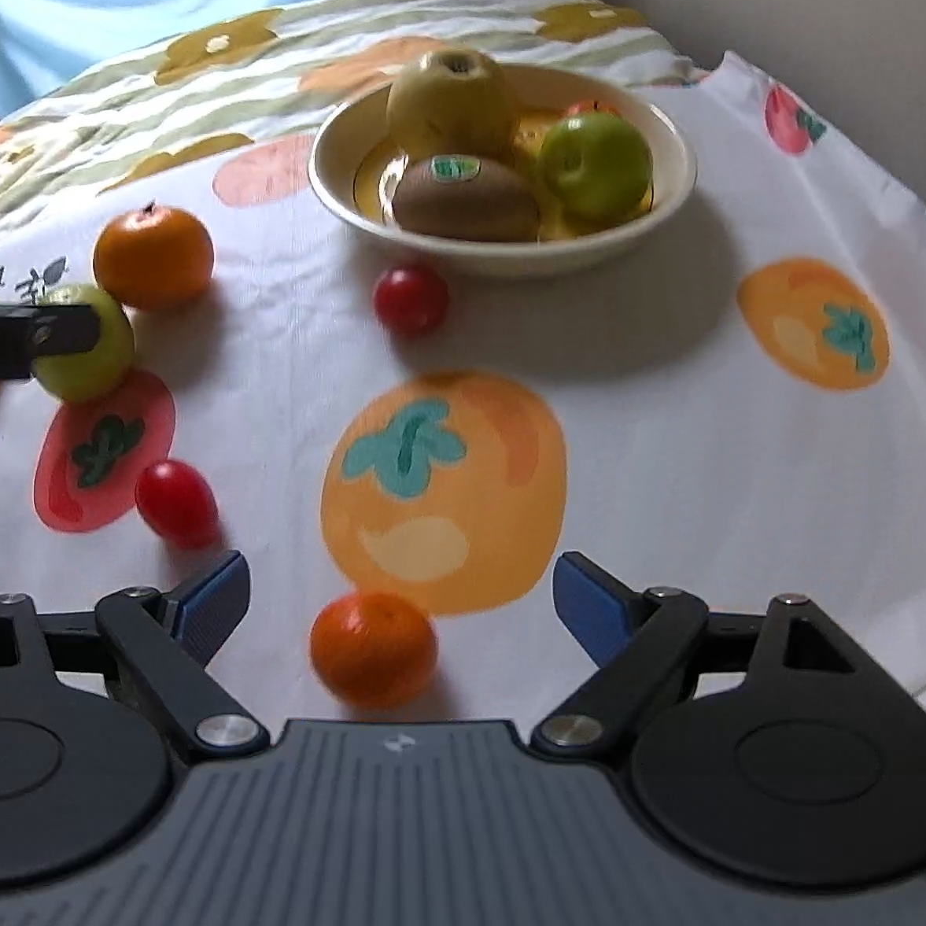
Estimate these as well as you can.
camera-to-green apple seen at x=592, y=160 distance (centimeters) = 23
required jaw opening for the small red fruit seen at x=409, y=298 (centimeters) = 3
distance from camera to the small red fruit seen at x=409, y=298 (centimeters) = 23
